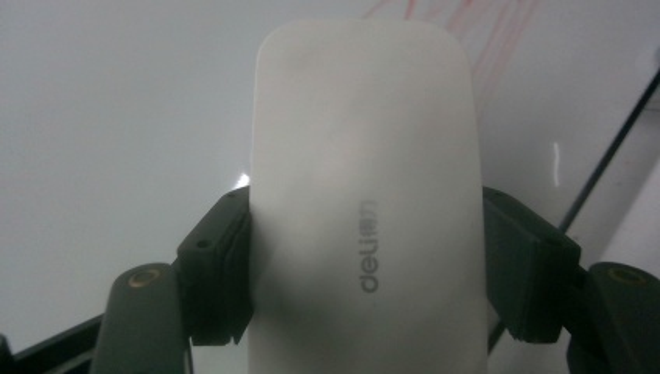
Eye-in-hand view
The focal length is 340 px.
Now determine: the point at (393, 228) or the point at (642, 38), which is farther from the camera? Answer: the point at (642, 38)
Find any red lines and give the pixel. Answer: (469, 31)
